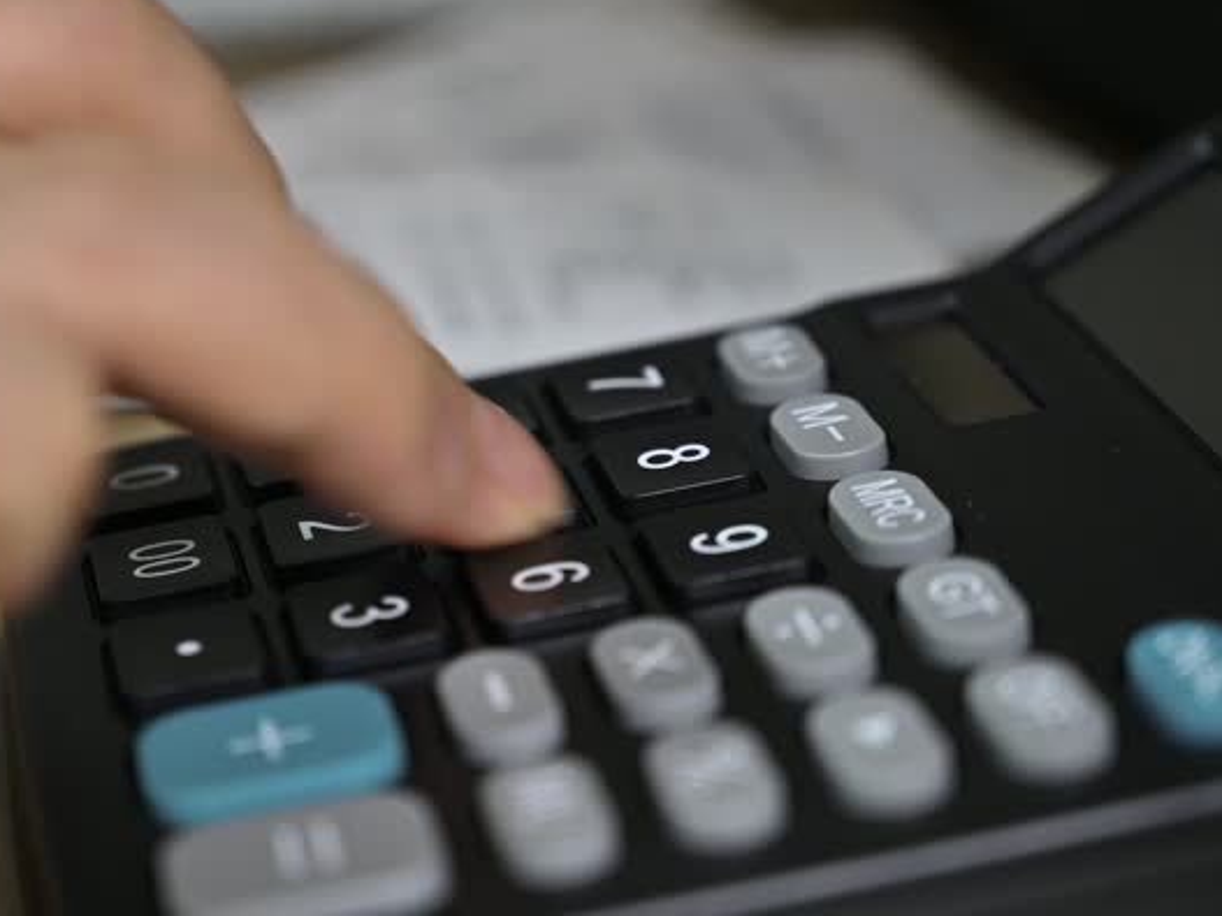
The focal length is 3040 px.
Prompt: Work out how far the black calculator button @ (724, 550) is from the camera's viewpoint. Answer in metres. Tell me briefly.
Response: 0.262 m.

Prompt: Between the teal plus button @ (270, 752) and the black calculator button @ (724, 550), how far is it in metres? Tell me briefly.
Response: Estimated: 0.046 m.

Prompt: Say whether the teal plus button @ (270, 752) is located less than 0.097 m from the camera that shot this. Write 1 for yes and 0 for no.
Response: 0

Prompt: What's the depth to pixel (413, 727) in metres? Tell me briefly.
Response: 0.247 m.

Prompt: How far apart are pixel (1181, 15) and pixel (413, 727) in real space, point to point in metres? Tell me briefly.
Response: Just about 0.148 m.

